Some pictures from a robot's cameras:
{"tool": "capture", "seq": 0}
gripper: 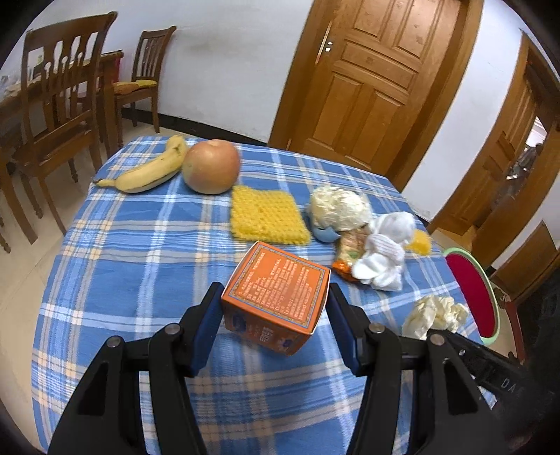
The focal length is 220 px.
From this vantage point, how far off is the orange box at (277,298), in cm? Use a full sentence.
From where the picture was taken, the orange box at (277,298) is about 10 centimetres away.

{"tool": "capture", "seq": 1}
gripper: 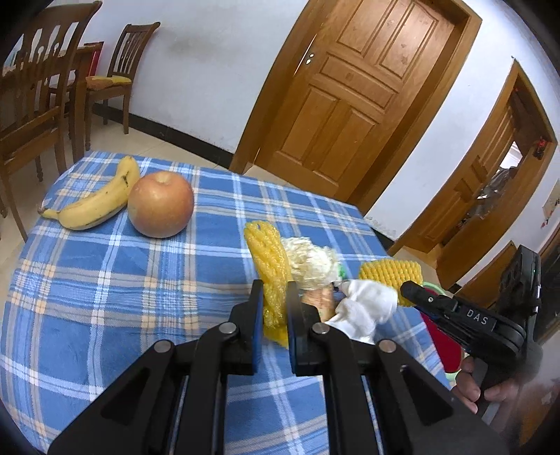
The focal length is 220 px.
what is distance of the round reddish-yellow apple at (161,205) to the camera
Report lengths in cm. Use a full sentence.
Looking through the camera, the round reddish-yellow apple at (161,205) is about 17 centimetres away.

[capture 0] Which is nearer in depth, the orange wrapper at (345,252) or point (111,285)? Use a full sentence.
Between the orange wrapper at (345,252) and point (111,285), the lens is nearest to point (111,285).

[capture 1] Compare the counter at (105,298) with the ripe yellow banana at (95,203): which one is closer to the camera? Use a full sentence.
Of the two, the counter at (105,298) and the ripe yellow banana at (95,203), the one nearest the camera is the counter.

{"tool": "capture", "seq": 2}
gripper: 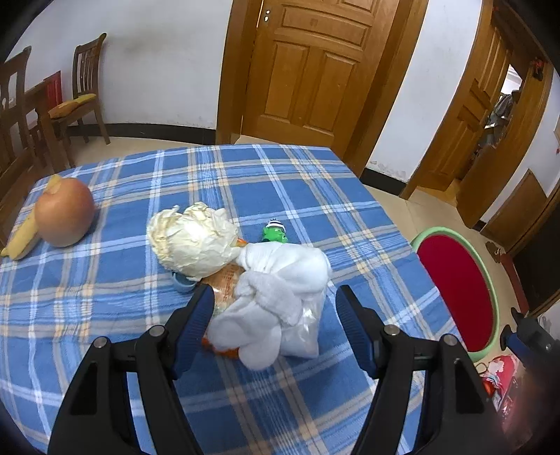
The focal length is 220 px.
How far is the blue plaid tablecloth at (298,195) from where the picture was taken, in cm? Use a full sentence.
Relative to the camera, the blue plaid tablecloth at (298,195) sits at a depth of 26 centimetres.

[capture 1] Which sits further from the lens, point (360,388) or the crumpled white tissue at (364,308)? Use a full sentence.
Of the crumpled white tissue at (364,308) and point (360,388), the more distant from the viewpoint is the crumpled white tissue at (364,308).

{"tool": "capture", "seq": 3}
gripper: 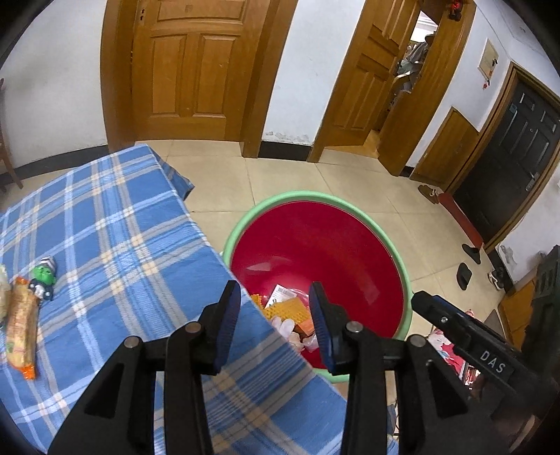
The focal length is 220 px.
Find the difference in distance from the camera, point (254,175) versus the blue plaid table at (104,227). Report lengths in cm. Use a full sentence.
The additional distance from the camera to point (254,175), beyond the blue plaid table at (104,227), is 102 centimetres.

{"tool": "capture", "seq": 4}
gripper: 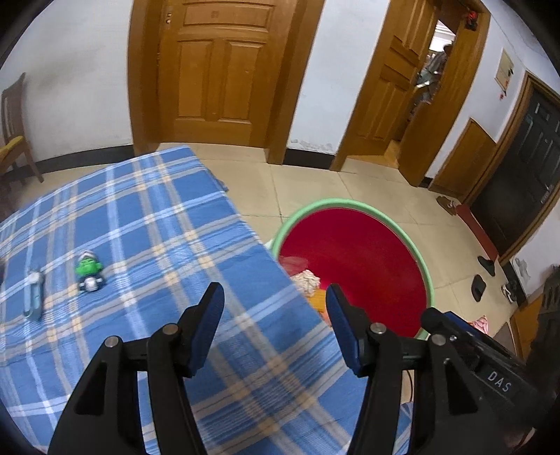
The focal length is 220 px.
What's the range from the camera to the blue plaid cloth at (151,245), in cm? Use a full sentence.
The estimated depth of the blue plaid cloth at (151,245) from the camera is 19 centimetres.

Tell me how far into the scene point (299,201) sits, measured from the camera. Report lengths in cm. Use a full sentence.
Relative to the camera, point (299,201) sits at a depth of 116 centimetres.

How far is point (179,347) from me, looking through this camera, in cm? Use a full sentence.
From where the picture was taken, point (179,347) is about 7 centimetres away.

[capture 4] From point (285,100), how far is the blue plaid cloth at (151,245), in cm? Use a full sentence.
The straight-line distance between point (285,100) and the blue plaid cloth at (151,245) is 113 centimetres.

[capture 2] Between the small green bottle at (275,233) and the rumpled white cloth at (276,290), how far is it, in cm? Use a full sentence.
The actual distance between the rumpled white cloth at (276,290) and the small green bottle at (275,233) is close to 8 centimetres.

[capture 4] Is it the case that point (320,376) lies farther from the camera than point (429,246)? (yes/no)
no

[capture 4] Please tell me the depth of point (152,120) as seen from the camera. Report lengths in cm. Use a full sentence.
Point (152,120) is at a depth of 108 centimetres.

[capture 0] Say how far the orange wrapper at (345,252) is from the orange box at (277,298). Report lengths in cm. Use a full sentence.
The orange wrapper at (345,252) and the orange box at (277,298) are 14 centimetres apart.

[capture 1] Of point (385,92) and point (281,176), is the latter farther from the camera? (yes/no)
yes

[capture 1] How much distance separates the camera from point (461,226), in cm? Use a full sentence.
The camera is separated from point (461,226) by 203 centimetres.

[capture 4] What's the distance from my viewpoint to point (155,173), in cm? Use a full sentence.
The distance between the lens and point (155,173) is 27 centimetres.

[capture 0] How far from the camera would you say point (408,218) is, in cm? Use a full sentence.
The depth at point (408,218) is 18 centimetres.

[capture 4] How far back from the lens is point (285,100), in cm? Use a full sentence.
The camera sees point (285,100) at a depth of 103 centimetres.

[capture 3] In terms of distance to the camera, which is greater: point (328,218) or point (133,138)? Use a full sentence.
Seen from the camera, of point (328,218) and point (133,138) the further one is point (133,138).

